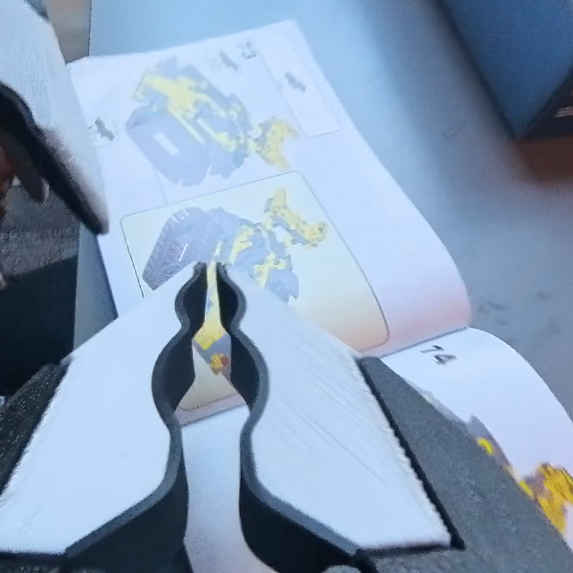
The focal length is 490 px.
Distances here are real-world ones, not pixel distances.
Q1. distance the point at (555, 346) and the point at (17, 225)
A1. They're about 40.2 in apart.

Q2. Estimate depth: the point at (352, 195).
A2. Roughly 8.7 in from the viewpoint.

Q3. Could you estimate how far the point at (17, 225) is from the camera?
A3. Close to 37.6 in.

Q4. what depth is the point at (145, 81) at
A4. Somewhere near 9.3 in.

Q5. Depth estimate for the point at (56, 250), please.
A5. Close to 37.1 in.

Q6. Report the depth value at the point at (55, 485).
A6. Somewhere near 2.6 in.

